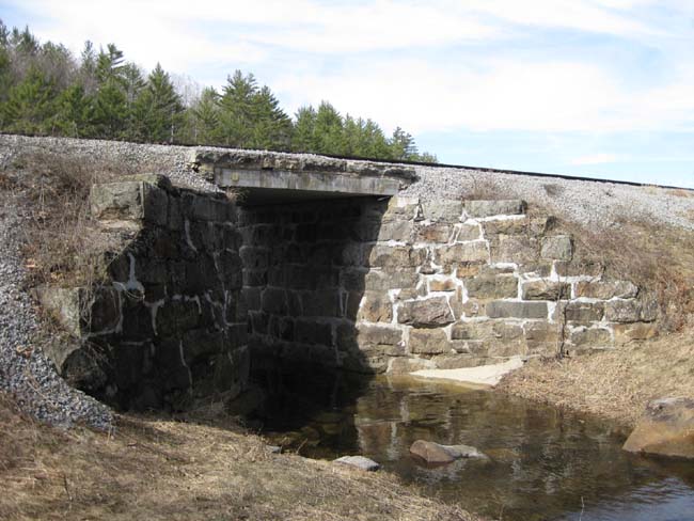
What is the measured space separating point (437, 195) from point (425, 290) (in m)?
1.41

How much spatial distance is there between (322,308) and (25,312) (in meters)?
6.53

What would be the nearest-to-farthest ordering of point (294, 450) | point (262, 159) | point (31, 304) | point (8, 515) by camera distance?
point (8, 515)
point (31, 304)
point (294, 450)
point (262, 159)

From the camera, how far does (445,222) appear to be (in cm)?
1077

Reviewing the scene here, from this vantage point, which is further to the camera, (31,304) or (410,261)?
(410,261)

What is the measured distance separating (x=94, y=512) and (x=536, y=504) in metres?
3.20

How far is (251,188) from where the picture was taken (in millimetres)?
9656

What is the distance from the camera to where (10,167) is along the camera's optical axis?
24.1 feet

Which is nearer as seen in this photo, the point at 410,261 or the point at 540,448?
the point at 540,448

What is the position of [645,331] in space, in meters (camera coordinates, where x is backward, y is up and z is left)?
(-9.91, -0.94, -3.94)

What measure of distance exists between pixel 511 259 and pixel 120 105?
1982 cm

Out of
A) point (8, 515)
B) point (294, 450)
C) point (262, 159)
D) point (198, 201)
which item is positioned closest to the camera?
point (8, 515)

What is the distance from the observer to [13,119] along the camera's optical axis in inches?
953

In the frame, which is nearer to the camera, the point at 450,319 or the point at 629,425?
the point at 629,425

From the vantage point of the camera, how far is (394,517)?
444 cm

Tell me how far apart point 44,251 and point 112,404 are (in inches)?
56.2

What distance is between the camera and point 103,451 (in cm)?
471

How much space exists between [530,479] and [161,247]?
12.6 ft

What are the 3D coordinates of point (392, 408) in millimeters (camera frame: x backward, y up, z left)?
(-8766, -1727, -530)

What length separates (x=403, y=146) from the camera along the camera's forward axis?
33812mm

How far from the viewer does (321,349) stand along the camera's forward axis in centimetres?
1179

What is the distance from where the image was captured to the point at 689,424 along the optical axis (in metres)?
6.88

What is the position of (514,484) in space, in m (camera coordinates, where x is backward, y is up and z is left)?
(-5.98, -1.78, -1.33)
